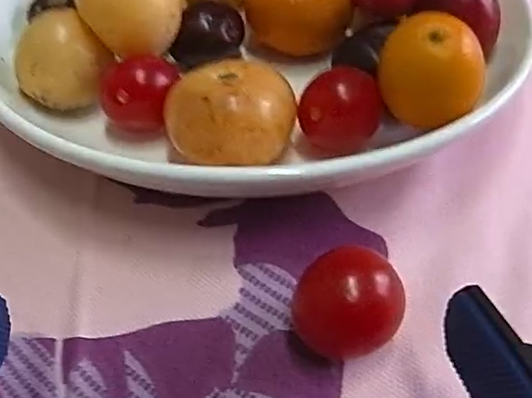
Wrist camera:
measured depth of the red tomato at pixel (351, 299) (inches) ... 5.0
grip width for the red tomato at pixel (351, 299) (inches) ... 1.2
